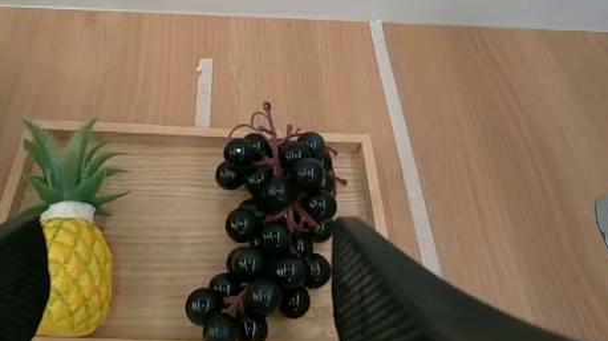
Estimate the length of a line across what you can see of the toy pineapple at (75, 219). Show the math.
Physical size ≈ 12.0 cm
Edges: (72, 137), (81, 335)
Apparent size = √((81 − 72)² + (335 − 137)²) = 198 px
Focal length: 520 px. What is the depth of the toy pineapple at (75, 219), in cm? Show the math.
Depth = focal length × physical size ÷ apparent size = 520 × 12.0 ÷ 198 = 31.5 cm
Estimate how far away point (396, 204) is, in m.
0.39
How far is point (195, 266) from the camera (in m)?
0.34
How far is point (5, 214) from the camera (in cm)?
33.7
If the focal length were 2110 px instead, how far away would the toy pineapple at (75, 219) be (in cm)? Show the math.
Depth = focal length × physical size ÷ apparent size = 2110 × 12.0 ÷ 198 = 127.9 cm
